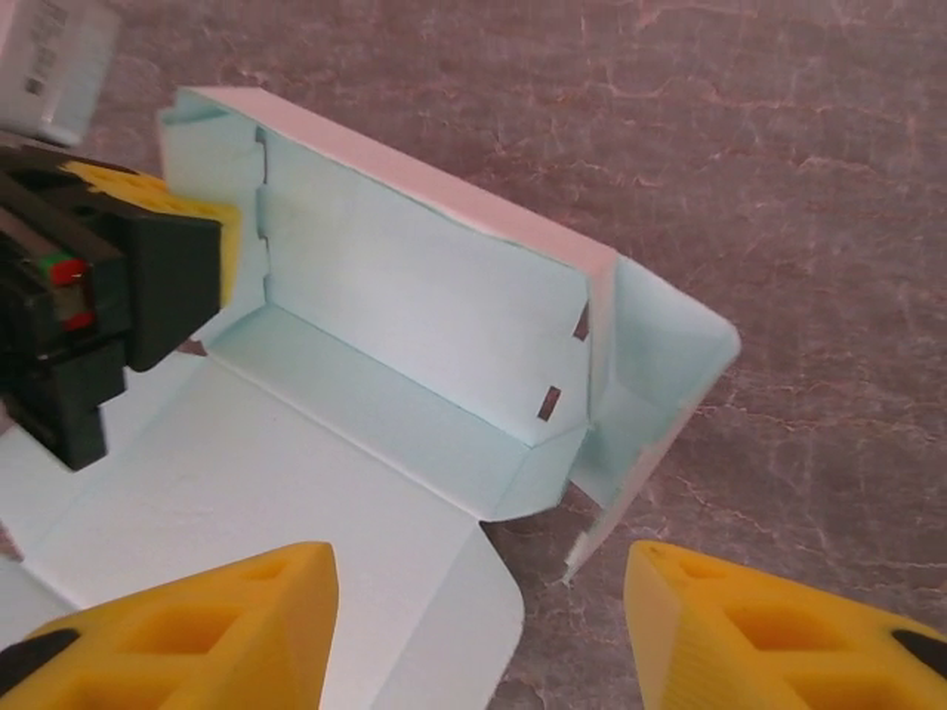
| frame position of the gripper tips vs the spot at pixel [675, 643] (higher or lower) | higher |
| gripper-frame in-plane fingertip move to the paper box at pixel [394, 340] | 0.038 meters to the left, 0.035 meters down |
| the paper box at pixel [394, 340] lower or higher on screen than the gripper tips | higher |
